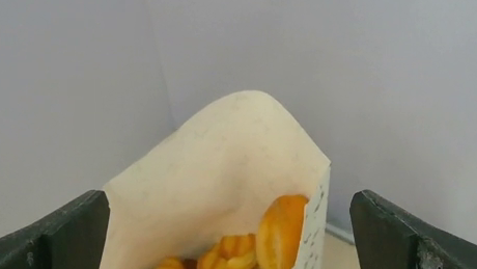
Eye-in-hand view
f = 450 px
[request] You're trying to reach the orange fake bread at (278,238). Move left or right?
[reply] right
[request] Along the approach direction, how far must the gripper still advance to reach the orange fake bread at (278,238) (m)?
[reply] 0.108
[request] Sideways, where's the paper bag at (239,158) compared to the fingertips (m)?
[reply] 0.007 right
